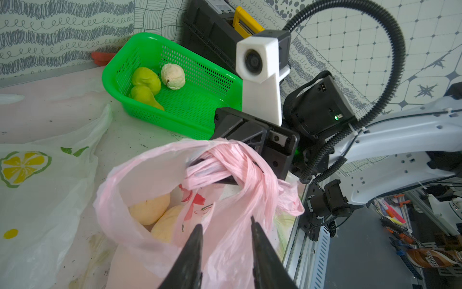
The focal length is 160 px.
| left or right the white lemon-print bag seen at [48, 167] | left |
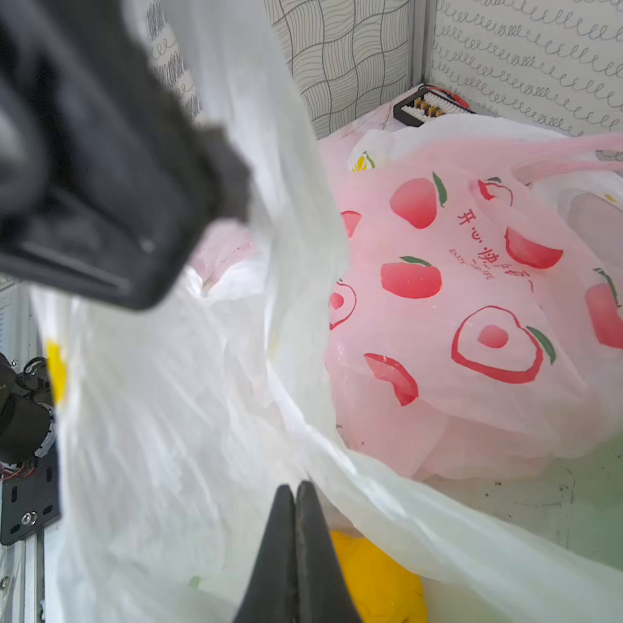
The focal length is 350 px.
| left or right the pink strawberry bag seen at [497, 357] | right |
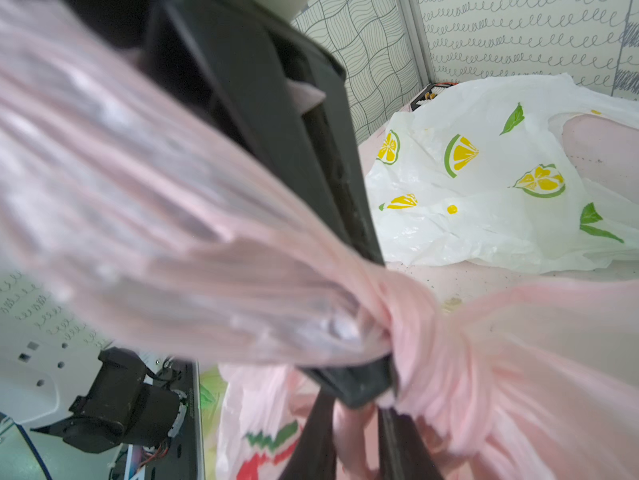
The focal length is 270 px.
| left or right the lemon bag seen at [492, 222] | right |
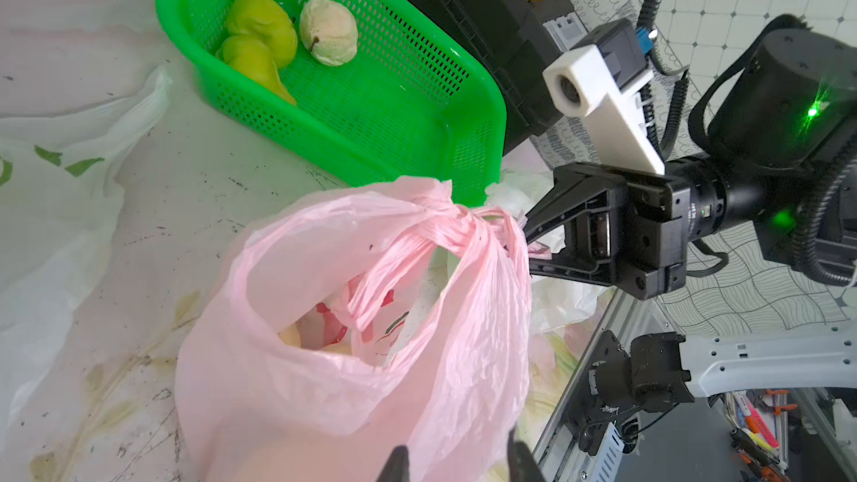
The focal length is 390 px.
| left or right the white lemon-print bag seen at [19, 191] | left |
